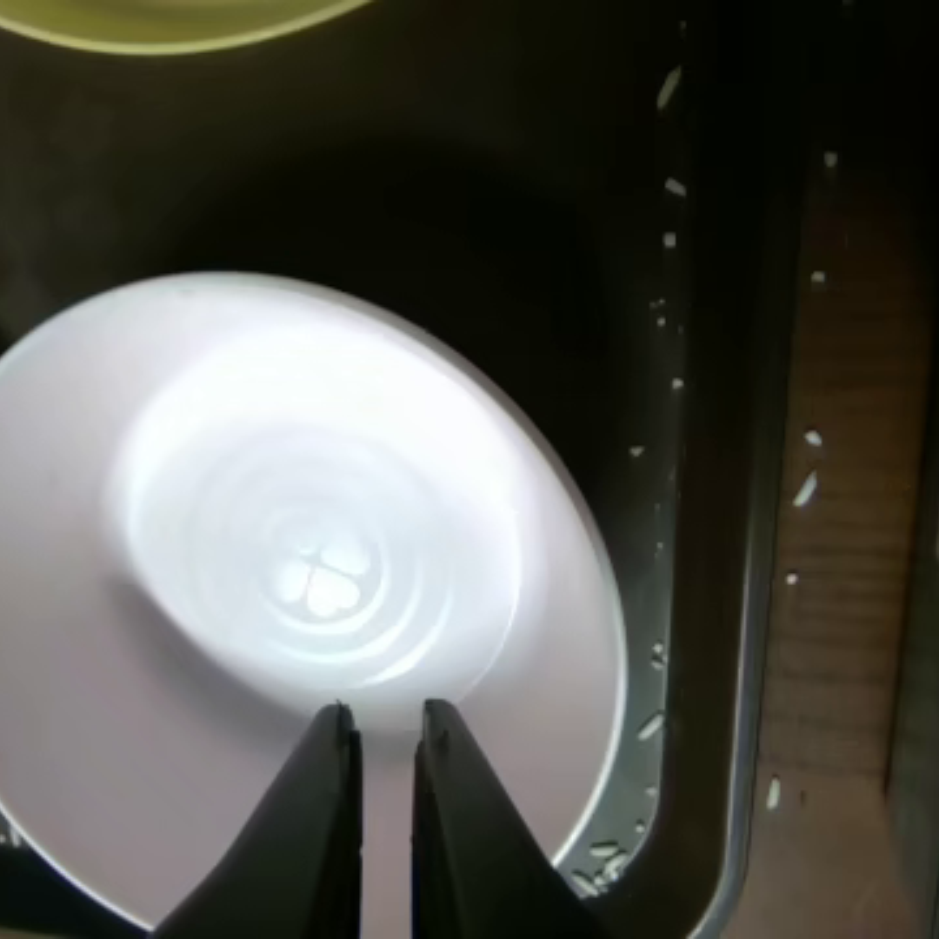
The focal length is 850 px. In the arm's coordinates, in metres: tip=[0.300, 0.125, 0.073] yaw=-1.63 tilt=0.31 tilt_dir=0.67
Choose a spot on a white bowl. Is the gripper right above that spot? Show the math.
White bowl: pixel (259, 522)
Spot straight below the gripper: (459, 565)
Gap right in the picture ≈ -0.042 m
Gap up in the picture ≈ 0.006 m
Picture right, in the arm's axes = (cos(yaw), sin(yaw)) = (cos(-1.63), sin(-1.63)) = (-0.059, -0.998)
Picture up, in the arm's axes = (-sin(yaw), cos(yaw)) = (0.998, -0.059)
Move = gap right · picture right + gap up · picture up = -0.042 · (-0.059, -0.998) + 0.006 · (0.998, -0.059) = (0.008, 0.042) m
New position = tip + move = (0.300, 0.125) + (0.008, 0.042) = (0.308, 0.167) m
Distance to move = √(0.008² + 0.042²) = 0.043 m
Lined up (within 0.02 m)? 0.043 ≥ 0.02, so no
